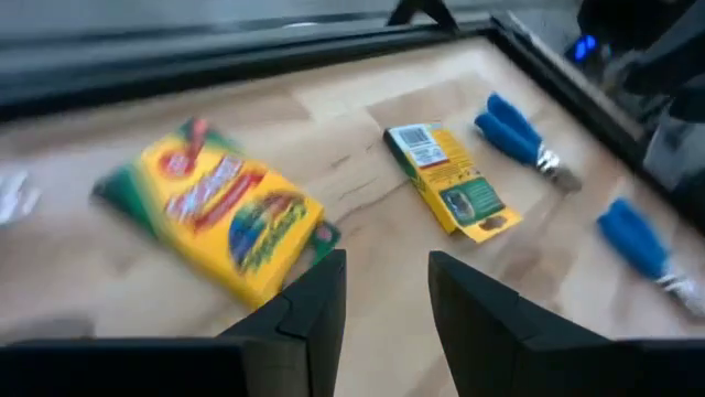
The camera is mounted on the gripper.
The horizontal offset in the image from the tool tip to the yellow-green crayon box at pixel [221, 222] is 3.2 inches left.
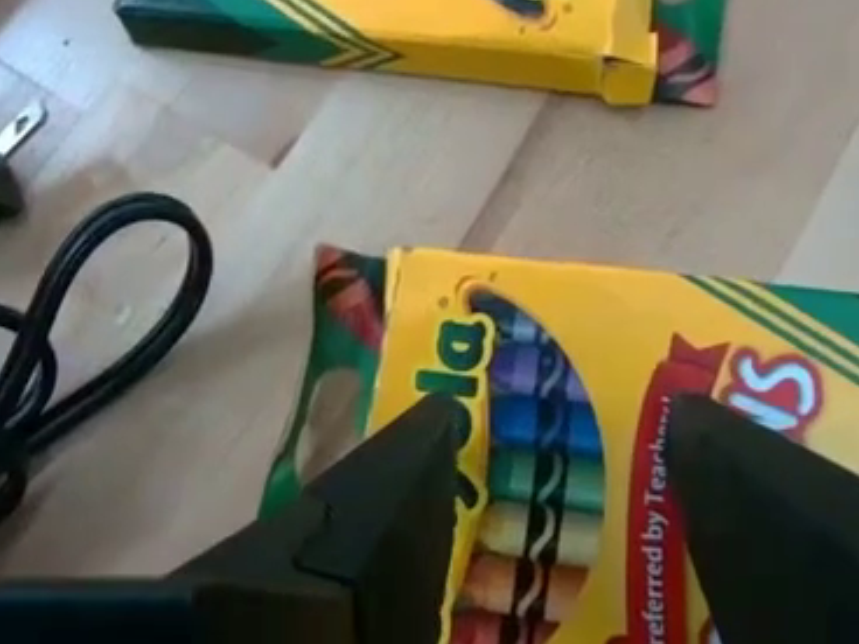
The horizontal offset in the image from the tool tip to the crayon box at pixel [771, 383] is 1.2 inches right.
